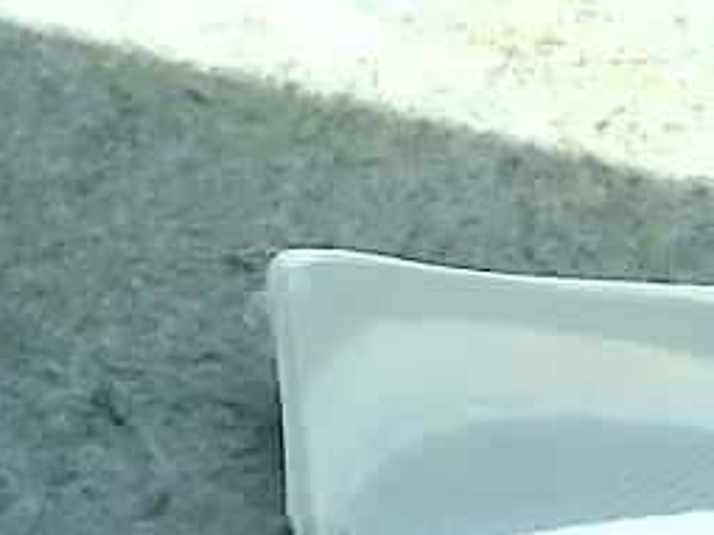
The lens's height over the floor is 297 millimeters.
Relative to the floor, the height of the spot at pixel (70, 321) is 0 millimeters.
